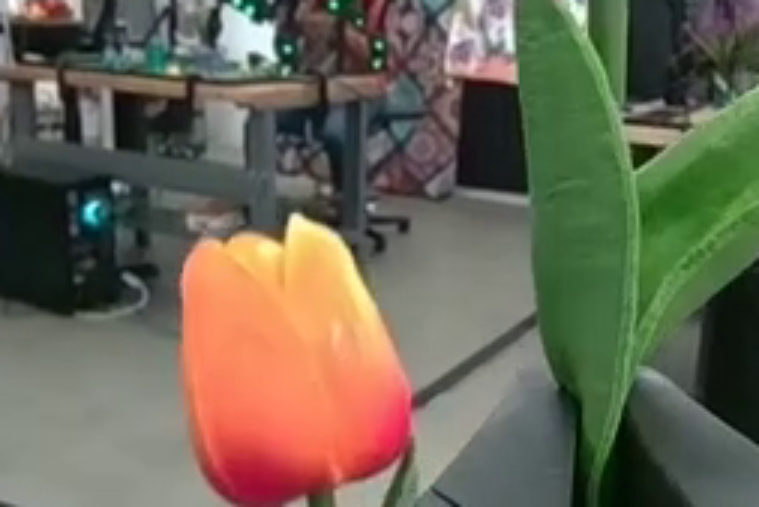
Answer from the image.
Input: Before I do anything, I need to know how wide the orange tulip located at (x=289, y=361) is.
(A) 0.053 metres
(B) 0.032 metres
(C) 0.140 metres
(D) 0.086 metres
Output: B
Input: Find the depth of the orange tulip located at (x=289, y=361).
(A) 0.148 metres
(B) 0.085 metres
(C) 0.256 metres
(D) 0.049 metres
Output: A
